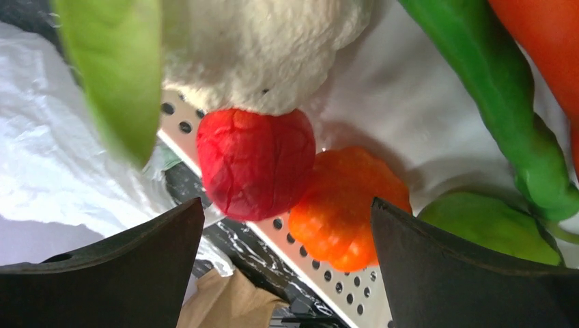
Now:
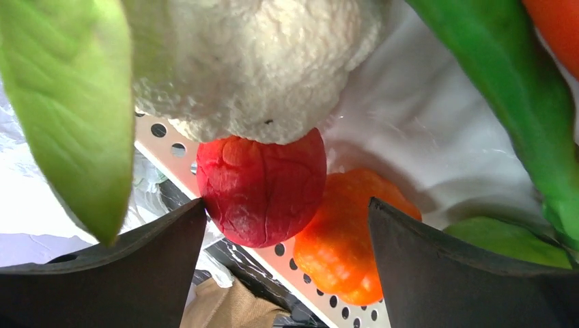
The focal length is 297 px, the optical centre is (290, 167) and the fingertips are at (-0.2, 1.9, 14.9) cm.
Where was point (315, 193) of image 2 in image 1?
[306, 165]
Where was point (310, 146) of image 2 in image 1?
[303, 121]
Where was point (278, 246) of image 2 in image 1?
[276, 220]
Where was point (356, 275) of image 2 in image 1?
[345, 239]
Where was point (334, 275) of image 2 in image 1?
[325, 241]
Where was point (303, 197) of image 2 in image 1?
[295, 170]
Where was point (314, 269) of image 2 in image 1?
[307, 237]
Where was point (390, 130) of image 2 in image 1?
[378, 111]
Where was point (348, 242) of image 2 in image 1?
[338, 210]
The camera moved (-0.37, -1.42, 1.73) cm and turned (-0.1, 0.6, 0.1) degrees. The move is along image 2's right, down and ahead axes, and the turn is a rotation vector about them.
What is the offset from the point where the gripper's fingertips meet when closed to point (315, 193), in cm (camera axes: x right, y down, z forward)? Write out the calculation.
Same point in image 1: (306, 165)
Lens distortion: small
With the camera's turn undone = (306, 165) rotated by (0.1, -0.6, -0.1) degrees = (303, 164)
Disparity in y = 164 − 193 = -29 px
Pixels from centre = 164 − 167 = -3 px
Depth = (focal length × move down − pixels from centre × move ahead) / disparity = (297 × (-1.42) − (-3) × 1.73) / (-29) = (-421.74 − (-5.19)) / (-29) = -416.55 / (-29) = 14.4 cm
Right of the camera = (x − centre x) × depth / focal length = (315 − 290) × 14.4 / 297 = 1.2 cm
Down from the camera = (y − centre y) × depth / focal length = (193 − 167) × 14.4 / 297 = 1.3 cm
From the fingertips = (right, down, depth) − fingertips = (1.2, 1.3, 14.4) − (-0.2, 1.9, 14.9) = (1.4, -0.6, -0.5) cm
Would closing now pinch that exact spot? yes
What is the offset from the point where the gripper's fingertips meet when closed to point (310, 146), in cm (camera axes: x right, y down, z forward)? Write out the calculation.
Same point in image 1: (303, 121)
Lens distortion: small
With the camera's turn undone = (303, 121) rotated by (0.1, -0.6, -0.1) degrees = (300, 120)
Disparity in y = 120 − 146 = -26 px
Pixels from centre = 120 − 167 = -47 px
Depth = (focal length × move down − pixels from centre × move ahead) / disparity = (297 × (-1.42) − (-47) × 1.73) / (-26) = (-421.74 − (-81.31)) / (-26) = -340.43 / (-26) = 13.1 cm
Right of the camera = (x − centre x) × depth / focal length = (310 − 290) × 13.1 / 297 = 0.9 cm
Down from the camera = (y − centre y) × depth / focal length = (146 − 167) × 13.1 / 297 = -0.9 cm
From the fingertips = (right, down, depth) − fingertips = (0.9, -0.9, 13.1) − (-0.2, 1.9, 14.9) = (1.1, -2.8, -1.8) cm
Would closing now pinch that exact spot? no
